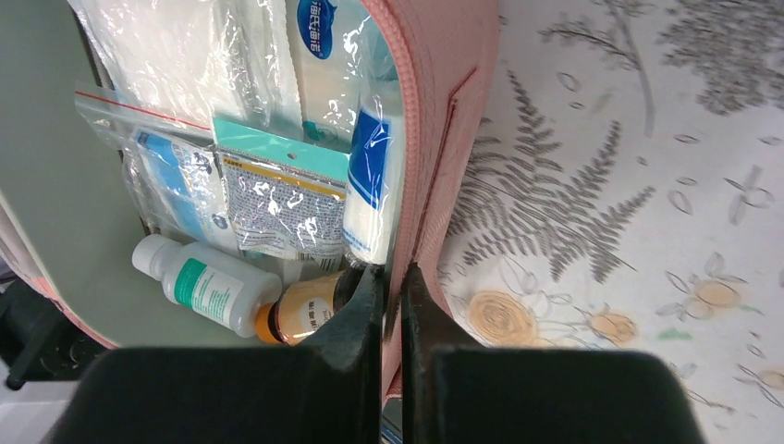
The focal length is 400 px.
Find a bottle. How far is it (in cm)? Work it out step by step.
Position in the image: (214, 284)
Edges: (189, 307), (217, 251)
Span in pixels = sqrt((217 - 189)**2 + (307 - 251)**2) = 63 px
Physical span ~ 3.8 cm
Distance = focal length * physical span / span in pixels = 400 * 3.8 / 63 = 24.1 cm
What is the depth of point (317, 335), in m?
0.08
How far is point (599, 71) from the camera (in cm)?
13.9
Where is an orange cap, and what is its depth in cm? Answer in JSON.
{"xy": [265, 335], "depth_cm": 23.6}
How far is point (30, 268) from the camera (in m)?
0.22
